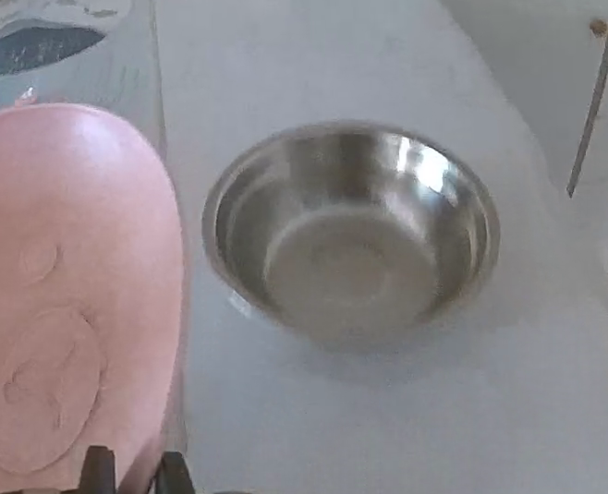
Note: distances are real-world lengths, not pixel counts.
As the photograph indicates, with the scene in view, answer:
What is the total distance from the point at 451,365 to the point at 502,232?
0.405 ft

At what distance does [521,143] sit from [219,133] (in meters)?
0.258

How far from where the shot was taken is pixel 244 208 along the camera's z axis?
46.5 centimetres

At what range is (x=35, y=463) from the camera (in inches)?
6.16

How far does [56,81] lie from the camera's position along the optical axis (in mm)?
641

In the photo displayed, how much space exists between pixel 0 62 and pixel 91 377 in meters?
0.627

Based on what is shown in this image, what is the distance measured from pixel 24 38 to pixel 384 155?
0.458 meters

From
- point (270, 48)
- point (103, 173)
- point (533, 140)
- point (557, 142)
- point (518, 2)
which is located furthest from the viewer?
point (557, 142)

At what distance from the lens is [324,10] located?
711 millimetres

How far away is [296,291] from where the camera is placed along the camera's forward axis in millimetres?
459

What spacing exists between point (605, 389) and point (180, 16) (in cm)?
56.2

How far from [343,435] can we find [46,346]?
0.823 ft

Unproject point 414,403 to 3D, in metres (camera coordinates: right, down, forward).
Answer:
(0.069, 0.091, 0.404)

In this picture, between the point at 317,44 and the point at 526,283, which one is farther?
the point at 317,44

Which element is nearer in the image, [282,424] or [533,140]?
[282,424]

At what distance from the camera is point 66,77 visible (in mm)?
647

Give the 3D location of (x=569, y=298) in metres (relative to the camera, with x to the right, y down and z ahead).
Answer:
(0.187, 0.032, 0.454)

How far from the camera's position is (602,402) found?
0.401 meters

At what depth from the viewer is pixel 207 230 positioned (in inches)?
16.73

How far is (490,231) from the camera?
1.379ft

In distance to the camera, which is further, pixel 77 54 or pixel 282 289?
pixel 77 54

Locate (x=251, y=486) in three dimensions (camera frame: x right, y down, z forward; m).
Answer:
(-0.026, 0.133, 0.368)

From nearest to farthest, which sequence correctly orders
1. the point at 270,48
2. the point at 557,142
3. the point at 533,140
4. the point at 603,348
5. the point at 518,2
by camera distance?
the point at 603,348, the point at 533,140, the point at 270,48, the point at 518,2, the point at 557,142
